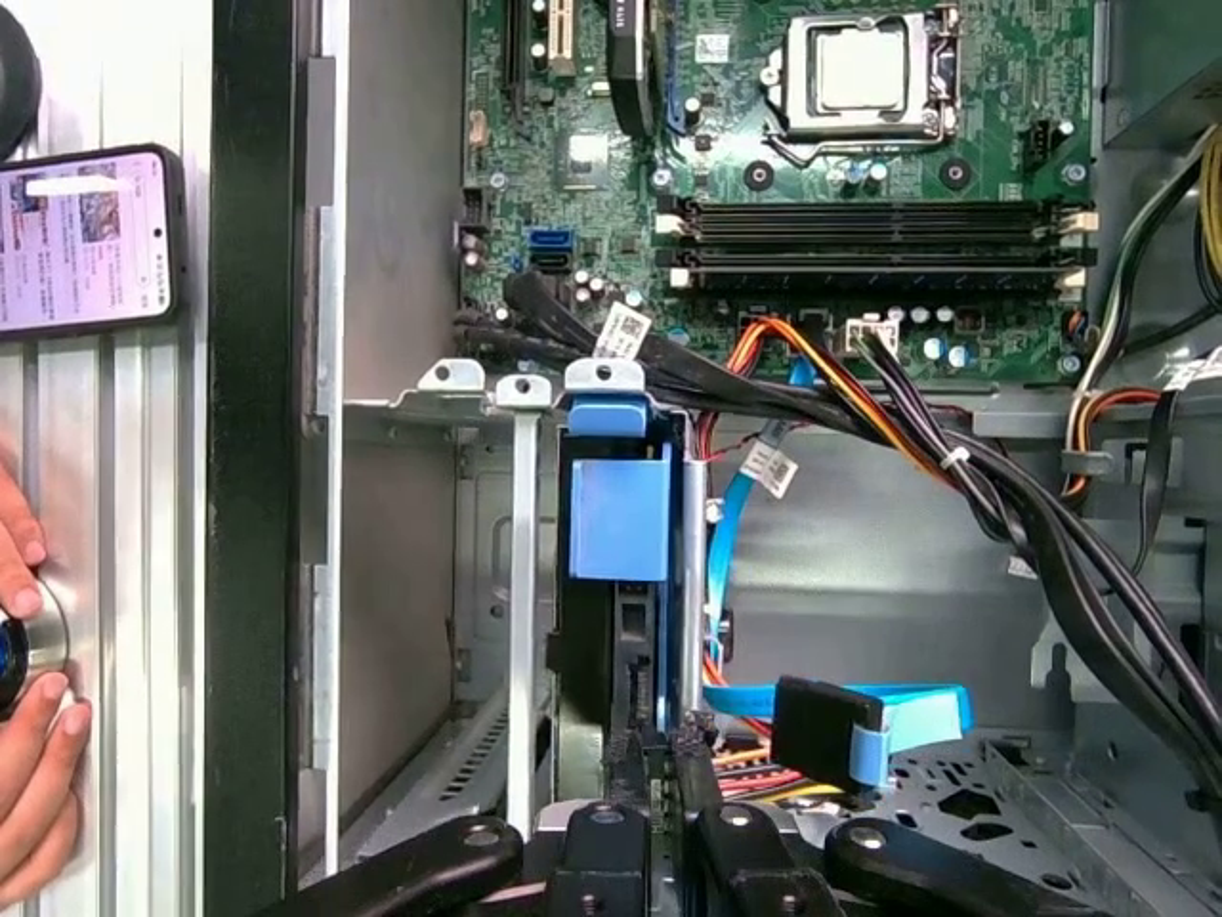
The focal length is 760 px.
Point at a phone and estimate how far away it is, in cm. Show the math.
Position in the image: (90, 228)
Edges: (89, 152), (93, 328)
Apparent span = √((93 - 89)² + (328 - 152)²) = 176 px
Actual span ≈ 7.9 cm
Depth = focal length × actual span / apparent span = 760 × 7.9 / 176 = 34.1 cm
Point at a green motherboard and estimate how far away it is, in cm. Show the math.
Position in the image: (554, 161)
Edges: (466, 182), (1088, 192)
Apparent span = √((1088 - 466)² + (192 - 182)²) = 622 px
Actual span ≈ 24.3 cm
Depth = focal length × actual span / apparent span = 760 × 24.3 / 622 = 29.7 cm
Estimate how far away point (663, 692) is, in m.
0.175
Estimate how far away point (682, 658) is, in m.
0.177
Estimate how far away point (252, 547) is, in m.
0.157
